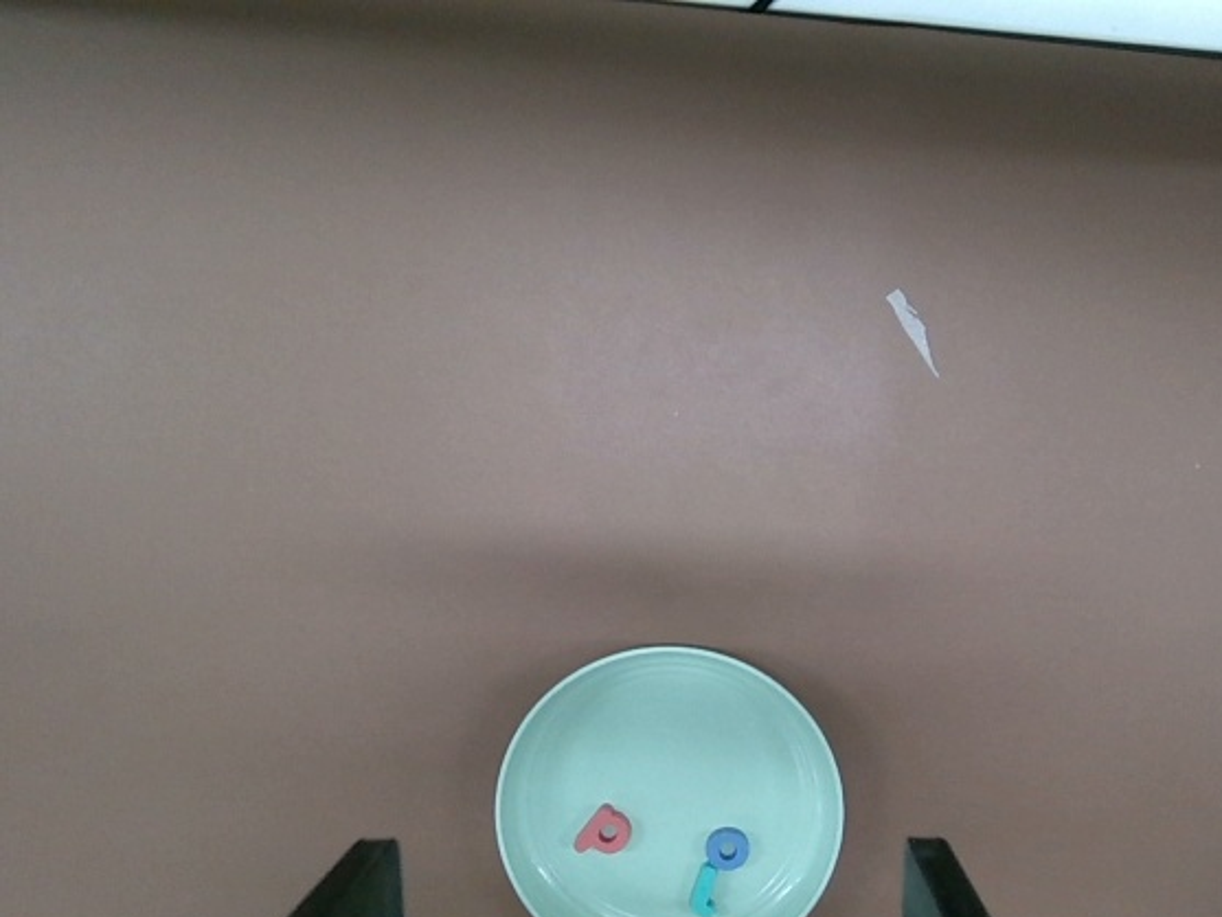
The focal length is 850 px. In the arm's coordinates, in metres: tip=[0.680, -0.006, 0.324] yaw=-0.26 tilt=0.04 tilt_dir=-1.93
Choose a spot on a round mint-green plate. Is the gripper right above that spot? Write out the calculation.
Round mint-green plate: pixel (674, 736)
Spot straight below the gripper: (693, 573)
Gap right in the image: about -0.013 m
Gap up in the image: about -0.095 m
Image right, in the arm's axes = (cos(yaw), sin(yaw)) = (cos(-0.26), sin(-0.26)) = (0.966, -0.257)
Image up, in the arm's axes = (-sin(yaw), cos(yaw)) = (0.257, 0.966)
Move = gap right * image right + gap up * image up = -0.013 * (0.966, -0.257) + (-0.095) * (0.257, 0.966) = (-0.037, -0.088) m
New position = tip + move = (0.680, -0.006) + (-0.037, -0.088) = (0.643, -0.094) m
Distance to move = sqrt((-0.037)^2 + (-0.088)^2) = 0.095 m
Lined up (within 0.02 m)? 0.095 >= 0.02, so no
